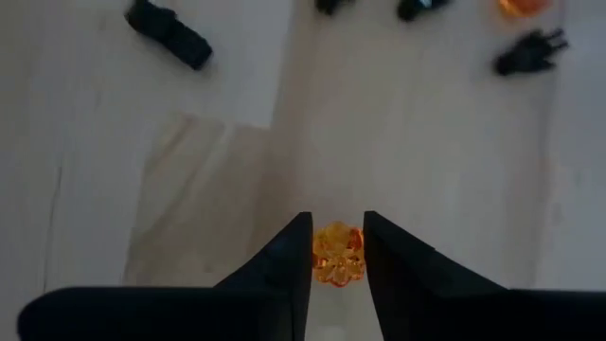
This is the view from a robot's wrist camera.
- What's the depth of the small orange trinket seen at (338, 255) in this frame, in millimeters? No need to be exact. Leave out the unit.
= 98
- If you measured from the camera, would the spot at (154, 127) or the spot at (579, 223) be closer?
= spot at (154, 127)
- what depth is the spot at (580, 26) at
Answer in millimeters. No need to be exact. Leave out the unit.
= 161
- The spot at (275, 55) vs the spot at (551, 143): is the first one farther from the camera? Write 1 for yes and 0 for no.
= 0
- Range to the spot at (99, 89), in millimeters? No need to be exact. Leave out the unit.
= 120
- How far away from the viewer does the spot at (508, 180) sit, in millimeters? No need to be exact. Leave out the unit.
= 151
